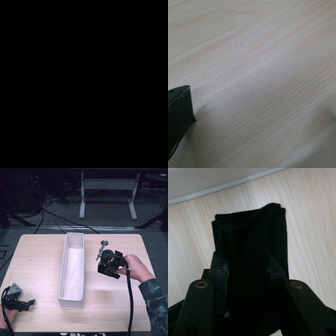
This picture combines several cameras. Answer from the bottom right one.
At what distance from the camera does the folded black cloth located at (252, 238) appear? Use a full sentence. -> The folded black cloth located at (252, 238) appears at a camera distance of 8.0 cm.
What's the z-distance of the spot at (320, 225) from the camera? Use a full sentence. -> Relative to the camera, the spot at (320, 225) sits at a depth of 30.0 cm.
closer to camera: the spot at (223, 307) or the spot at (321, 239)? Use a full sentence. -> From the camera's viewpoint, the closer of the spot at (223, 307) and the spot at (321, 239) is the spot at (223, 307).
